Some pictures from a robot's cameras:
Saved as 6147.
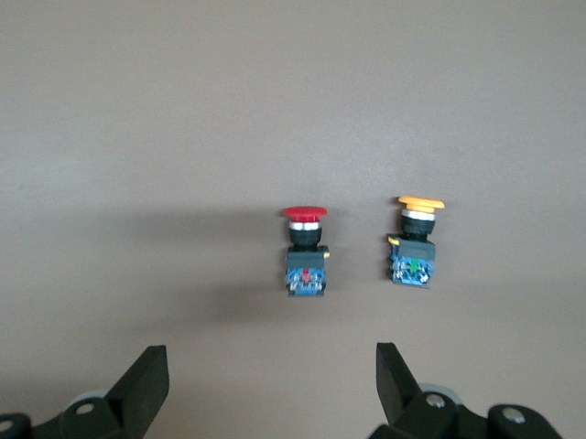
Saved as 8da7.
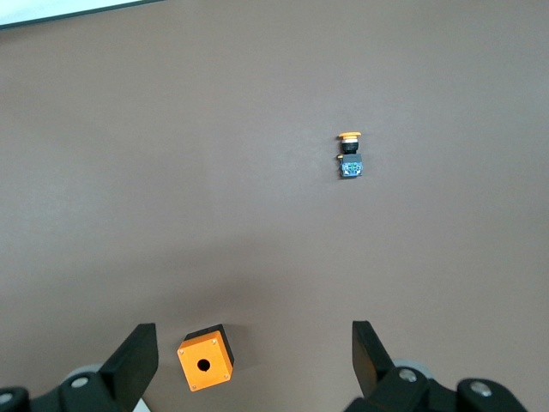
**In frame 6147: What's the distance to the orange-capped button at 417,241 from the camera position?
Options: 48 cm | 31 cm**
31 cm

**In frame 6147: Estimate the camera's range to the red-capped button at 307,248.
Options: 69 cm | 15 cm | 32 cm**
32 cm

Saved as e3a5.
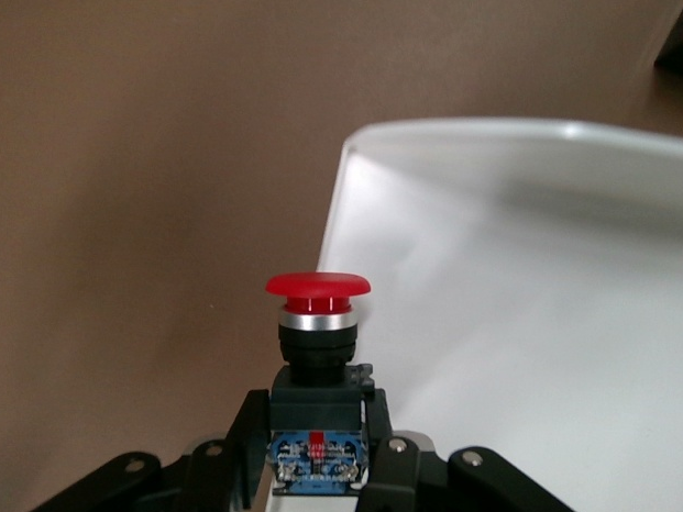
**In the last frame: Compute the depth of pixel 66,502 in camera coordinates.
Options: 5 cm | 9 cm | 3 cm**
9 cm

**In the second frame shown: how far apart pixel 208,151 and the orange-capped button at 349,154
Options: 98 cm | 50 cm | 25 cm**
25 cm

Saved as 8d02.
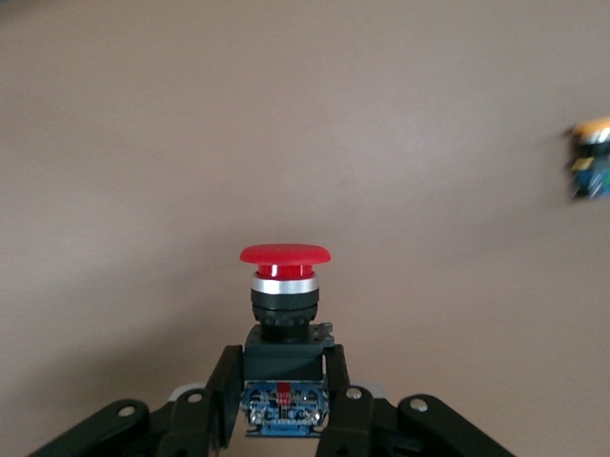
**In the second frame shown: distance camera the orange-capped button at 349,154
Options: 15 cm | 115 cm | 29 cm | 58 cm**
58 cm

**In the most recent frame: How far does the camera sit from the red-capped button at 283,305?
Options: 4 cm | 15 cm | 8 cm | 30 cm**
15 cm

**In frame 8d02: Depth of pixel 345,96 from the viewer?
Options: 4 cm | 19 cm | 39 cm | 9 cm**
39 cm

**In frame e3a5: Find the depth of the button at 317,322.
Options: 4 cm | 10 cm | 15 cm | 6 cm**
15 cm

